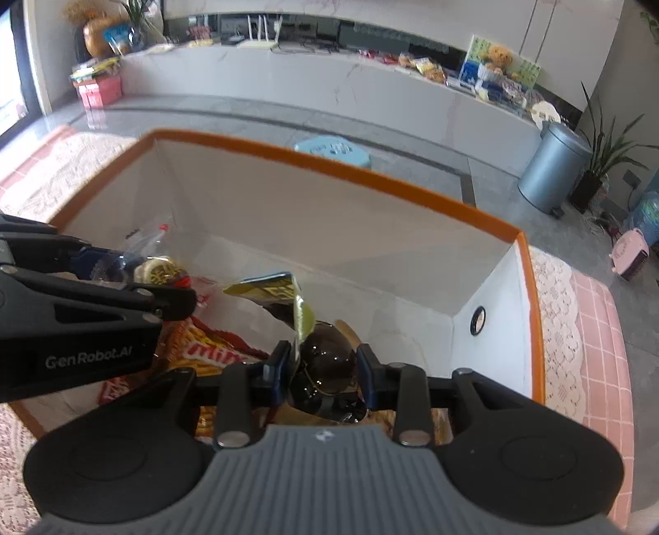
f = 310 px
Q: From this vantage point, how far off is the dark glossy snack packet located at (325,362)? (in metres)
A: It's roughly 0.121 m from the lens.
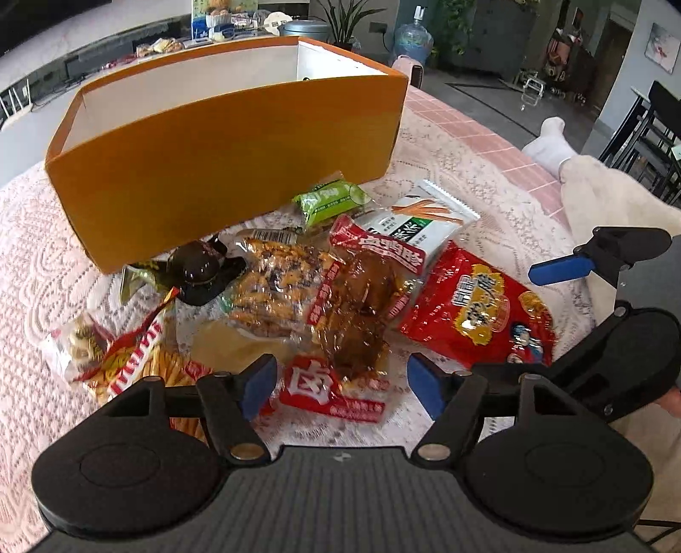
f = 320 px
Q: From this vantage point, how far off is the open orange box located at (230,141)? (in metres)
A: It's roughly 0.195 m from the lens.
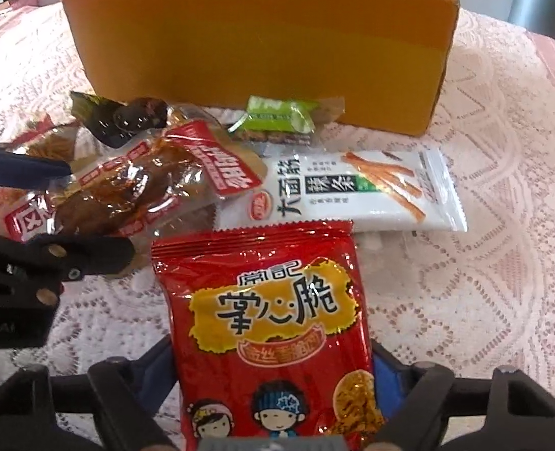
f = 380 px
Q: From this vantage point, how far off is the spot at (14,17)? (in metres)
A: It's roughly 0.608 m from the lens.
